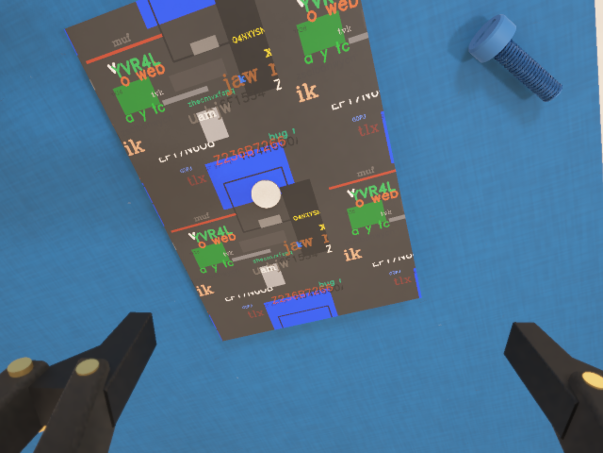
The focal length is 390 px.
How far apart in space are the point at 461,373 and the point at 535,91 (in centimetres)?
23.4

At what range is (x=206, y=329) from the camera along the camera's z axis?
0.323 m

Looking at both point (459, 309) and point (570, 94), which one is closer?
point (570, 94)

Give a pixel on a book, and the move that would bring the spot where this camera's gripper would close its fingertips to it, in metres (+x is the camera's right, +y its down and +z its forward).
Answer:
[250,124], offset (-0.038, -0.090, 0.114)

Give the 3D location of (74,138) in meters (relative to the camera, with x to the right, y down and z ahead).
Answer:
(-0.149, -0.058, 0.253)

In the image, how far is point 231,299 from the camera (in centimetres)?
28.3

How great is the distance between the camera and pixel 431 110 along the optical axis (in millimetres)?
240

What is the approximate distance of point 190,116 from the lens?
225 mm

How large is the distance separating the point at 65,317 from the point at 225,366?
0.139m

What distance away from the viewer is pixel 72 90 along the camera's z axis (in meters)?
0.240

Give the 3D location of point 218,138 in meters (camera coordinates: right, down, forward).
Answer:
(-0.050, -0.052, 0.230)

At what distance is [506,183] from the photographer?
0.853ft

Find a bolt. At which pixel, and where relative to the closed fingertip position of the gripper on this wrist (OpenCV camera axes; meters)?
[513, 57], offset (0.105, -0.122, 0.099)

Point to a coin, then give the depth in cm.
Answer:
[266, 193], 24.3 cm

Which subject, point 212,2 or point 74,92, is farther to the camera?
point 74,92

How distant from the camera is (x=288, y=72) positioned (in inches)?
8.39

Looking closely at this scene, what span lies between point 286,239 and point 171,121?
10.2 cm

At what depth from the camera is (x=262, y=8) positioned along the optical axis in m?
0.200

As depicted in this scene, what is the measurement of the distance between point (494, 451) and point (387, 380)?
0.146 metres
